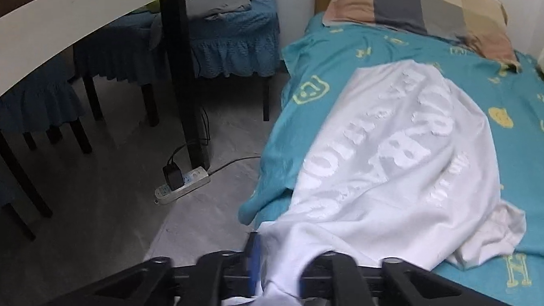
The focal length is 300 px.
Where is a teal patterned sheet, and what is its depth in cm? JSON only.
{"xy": [522, 132], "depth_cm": 47.6}
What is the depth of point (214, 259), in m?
0.099
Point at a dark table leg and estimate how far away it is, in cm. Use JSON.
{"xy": [175, 39], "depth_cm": 67.6}
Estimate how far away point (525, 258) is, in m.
0.272
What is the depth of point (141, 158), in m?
1.030
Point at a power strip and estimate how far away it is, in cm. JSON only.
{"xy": [198, 176], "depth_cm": 93.3}
